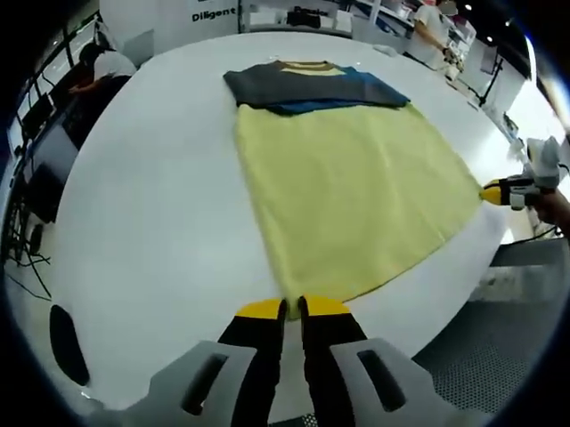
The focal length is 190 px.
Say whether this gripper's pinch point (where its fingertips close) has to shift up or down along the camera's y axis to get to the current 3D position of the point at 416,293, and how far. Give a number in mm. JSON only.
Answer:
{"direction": "down", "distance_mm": 20}

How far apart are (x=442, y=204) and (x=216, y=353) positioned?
256 mm

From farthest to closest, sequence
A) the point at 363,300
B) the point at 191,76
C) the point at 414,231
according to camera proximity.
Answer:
the point at 191,76, the point at 414,231, the point at 363,300

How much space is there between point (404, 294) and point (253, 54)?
1.888ft

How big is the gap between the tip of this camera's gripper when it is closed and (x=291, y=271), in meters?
0.01

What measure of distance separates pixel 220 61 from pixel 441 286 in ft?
1.93

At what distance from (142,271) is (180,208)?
0.223ft

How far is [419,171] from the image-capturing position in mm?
195

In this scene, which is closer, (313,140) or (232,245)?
(232,245)

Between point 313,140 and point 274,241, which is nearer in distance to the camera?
point 274,241

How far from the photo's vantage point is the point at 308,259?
13.9 centimetres

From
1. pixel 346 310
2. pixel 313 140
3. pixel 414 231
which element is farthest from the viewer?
pixel 313 140

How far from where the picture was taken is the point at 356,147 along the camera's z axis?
199 millimetres

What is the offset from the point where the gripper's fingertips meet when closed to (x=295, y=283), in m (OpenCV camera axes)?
(0.007, 0.000, 0.006)

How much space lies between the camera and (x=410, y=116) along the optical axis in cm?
26.4

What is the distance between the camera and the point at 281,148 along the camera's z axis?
0.616 feet

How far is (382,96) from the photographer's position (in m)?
0.27

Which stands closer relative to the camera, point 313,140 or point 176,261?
point 176,261

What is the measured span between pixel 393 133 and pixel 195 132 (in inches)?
10.48

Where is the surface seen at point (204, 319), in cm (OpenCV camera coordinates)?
(-6.1, 7.7, 11.1)

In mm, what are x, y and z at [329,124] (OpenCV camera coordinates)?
(51, -112, 214)

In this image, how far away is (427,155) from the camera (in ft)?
0.70

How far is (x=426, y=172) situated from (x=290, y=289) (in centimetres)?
22.1

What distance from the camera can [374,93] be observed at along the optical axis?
27.3 centimetres

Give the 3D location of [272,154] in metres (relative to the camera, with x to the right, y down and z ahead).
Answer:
(-0.016, -0.060, 0.183)

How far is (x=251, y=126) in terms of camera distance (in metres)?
0.20

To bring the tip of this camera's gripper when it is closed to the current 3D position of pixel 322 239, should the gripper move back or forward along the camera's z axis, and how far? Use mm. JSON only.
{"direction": "forward", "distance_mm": 22}
